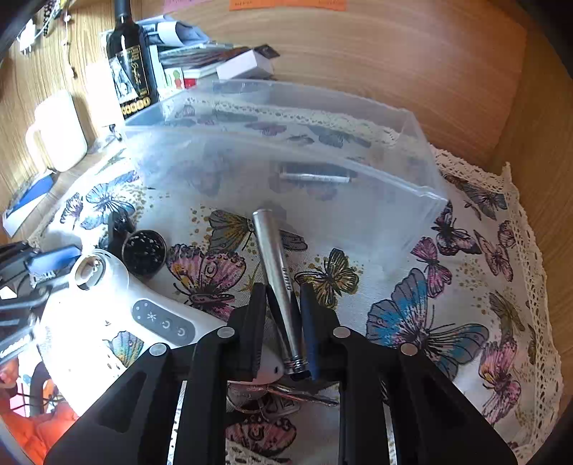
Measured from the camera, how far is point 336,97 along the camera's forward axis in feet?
0.675

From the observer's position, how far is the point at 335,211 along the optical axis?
5.18 inches

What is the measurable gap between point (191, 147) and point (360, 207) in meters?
0.114

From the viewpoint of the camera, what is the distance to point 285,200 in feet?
0.463

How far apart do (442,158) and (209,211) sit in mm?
315

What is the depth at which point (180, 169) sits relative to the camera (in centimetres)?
15.5

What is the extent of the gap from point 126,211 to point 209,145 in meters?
0.122

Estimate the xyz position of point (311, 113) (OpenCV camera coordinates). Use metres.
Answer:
(0.040, -0.169, 0.267)

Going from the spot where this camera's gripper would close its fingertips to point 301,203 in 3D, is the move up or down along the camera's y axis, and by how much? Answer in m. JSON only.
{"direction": "up", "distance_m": 0.058}

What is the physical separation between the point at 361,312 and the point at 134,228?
0.191 metres

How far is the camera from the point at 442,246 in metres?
0.160

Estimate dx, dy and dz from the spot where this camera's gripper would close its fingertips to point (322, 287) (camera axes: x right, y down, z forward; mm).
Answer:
(25, -4, 11)

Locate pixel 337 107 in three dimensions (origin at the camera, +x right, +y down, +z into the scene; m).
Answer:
(0.066, -0.155, 0.225)

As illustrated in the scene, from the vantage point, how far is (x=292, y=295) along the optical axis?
0.118 meters

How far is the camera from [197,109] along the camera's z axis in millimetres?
295

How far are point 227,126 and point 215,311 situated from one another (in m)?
0.260

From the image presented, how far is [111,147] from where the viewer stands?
28.8 cm

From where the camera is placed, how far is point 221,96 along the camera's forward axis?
10.94 inches

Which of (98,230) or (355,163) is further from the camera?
(98,230)

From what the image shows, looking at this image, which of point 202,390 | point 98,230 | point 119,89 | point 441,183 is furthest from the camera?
point 119,89

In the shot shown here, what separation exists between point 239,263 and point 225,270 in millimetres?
11

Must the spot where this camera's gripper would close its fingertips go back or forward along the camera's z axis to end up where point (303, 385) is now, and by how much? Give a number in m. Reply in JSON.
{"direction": "back", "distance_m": 0.030}

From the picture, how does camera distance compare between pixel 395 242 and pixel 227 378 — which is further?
pixel 395 242

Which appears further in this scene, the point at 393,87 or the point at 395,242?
the point at 393,87

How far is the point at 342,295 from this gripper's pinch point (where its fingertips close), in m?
0.038

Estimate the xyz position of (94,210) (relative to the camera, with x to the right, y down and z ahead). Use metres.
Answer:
(-0.203, -0.029, 0.175)

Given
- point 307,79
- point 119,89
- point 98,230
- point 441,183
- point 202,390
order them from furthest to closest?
1. point 307,79
2. point 119,89
3. point 98,230
4. point 441,183
5. point 202,390
